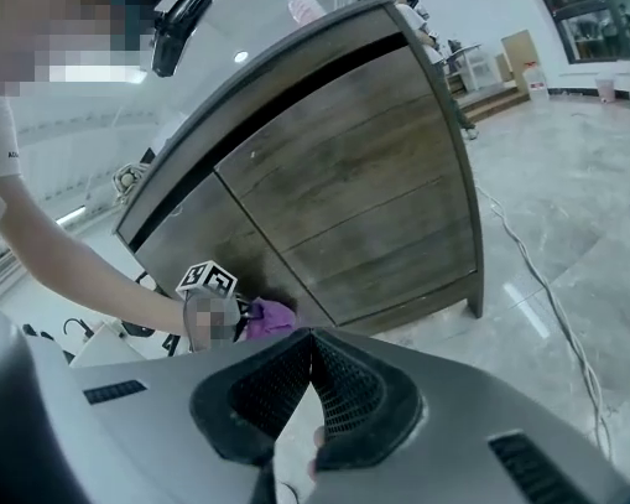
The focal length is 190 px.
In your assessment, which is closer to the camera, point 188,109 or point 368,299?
point 368,299

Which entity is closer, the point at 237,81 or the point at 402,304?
the point at 237,81

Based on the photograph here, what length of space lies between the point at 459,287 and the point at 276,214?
1.429 ft

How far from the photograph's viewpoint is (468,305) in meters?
0.490

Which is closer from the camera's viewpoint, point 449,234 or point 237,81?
point 237,81

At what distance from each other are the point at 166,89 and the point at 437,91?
12.178 ft

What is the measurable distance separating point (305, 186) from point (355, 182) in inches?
3.17

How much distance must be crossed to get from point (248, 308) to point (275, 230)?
0.180 m

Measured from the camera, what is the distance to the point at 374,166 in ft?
0.855

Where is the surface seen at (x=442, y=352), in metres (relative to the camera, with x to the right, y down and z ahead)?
(0.366, 0.294, 0.453)

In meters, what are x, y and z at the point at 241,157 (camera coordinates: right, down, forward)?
(-0.117, -0.149, 0.265)

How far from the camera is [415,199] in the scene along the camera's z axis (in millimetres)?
283

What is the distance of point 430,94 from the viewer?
19.3cm

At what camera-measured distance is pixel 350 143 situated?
0.245 m

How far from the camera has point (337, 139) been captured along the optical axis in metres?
0.244

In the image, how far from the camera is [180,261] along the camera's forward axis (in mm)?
388

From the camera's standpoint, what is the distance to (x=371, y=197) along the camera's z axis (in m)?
0.287

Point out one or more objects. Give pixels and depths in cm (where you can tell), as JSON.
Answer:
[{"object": "cabinet", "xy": [347, 195], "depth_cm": 28.9}, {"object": "cable", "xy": [550, 296]}]
